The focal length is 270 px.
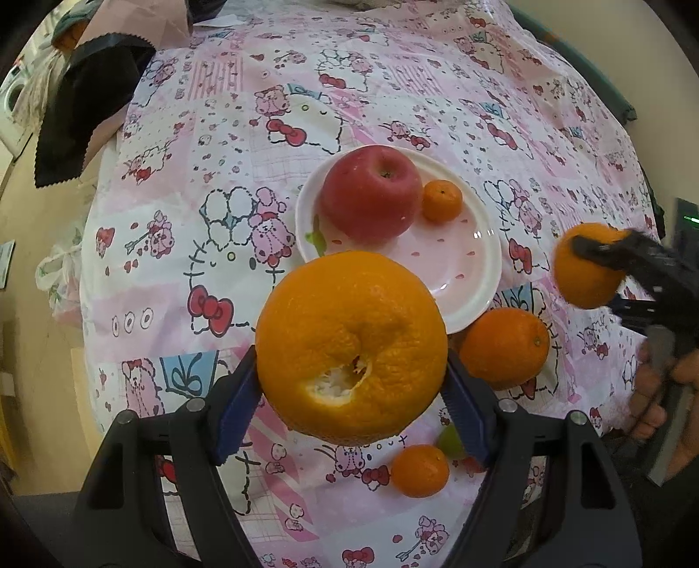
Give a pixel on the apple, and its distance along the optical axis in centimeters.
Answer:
(371,194), 19.0 centimeters

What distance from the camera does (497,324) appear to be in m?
0.187

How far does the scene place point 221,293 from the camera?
19.6 cm

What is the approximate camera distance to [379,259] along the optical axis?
0.333 feet

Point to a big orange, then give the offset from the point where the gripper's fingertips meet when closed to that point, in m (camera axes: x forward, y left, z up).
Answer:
(351, 347), offset (-0.045, 0.000, 0.013)

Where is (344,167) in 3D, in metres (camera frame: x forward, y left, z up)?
(0.199, 0.005, 0.088)

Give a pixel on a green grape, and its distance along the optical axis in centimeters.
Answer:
[450,441], 17.4 centimeters

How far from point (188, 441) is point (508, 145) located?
480mm

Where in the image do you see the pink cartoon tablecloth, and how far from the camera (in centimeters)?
(218, 218), 21.5 centimeters

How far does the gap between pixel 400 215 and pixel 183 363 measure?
20.3 centimetres

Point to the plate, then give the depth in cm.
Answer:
(475, 279), 24.0 cm

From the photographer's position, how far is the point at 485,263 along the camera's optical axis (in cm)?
24.4

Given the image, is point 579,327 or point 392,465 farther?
point 579,327

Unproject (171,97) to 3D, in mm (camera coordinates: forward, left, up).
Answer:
(245, 250, 255)

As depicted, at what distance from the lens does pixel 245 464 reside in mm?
152

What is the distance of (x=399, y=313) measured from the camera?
0.290ft

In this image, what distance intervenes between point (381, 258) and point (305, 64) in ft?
1.348

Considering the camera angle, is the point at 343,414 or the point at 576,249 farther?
the point at 576,249

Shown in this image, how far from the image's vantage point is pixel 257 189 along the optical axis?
0.768 ft

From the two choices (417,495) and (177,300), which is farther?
(177,300)

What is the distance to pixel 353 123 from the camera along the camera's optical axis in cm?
29.3
